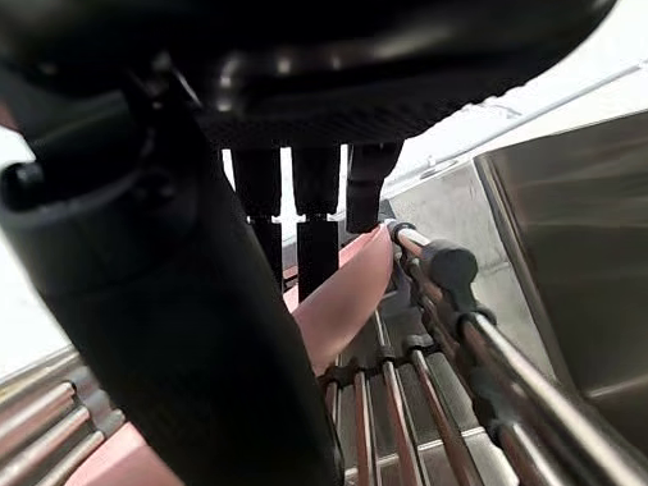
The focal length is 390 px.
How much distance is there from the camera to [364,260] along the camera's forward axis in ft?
0.388

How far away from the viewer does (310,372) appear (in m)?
0.067

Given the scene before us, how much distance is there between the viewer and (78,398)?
3.83 inches

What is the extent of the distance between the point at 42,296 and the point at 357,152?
3.55 inches

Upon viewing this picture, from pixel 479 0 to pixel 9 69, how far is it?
52 mm

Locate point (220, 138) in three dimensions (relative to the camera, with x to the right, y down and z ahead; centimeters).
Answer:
(-1.8, -1.8, 6.8)

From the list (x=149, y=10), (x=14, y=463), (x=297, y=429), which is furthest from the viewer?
(x=14, y=463)

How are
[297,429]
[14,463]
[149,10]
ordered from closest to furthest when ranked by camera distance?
[149,10] → [297,429] → [14,463]

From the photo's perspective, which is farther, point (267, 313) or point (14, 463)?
point (14, 463)

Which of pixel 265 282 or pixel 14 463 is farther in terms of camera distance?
pixel 14 463

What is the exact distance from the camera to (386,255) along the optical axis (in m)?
0.125

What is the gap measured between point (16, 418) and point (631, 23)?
1.710ft

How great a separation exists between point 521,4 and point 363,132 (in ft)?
0.092

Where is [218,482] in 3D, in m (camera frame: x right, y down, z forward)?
(-0.018, 0.040, 0.061)

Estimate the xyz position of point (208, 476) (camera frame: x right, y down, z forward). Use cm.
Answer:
(-1.9, 3.9, 6.1)

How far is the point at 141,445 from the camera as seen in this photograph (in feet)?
0.292

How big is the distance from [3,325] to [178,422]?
2.040 feet

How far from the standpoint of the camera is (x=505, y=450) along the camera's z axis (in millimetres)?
62

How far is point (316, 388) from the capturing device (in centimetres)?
6.8

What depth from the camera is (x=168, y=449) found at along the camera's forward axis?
0.190 feet

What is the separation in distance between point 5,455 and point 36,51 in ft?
0.309

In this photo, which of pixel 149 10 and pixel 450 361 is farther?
pixel 450 361

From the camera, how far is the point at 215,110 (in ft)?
0.176
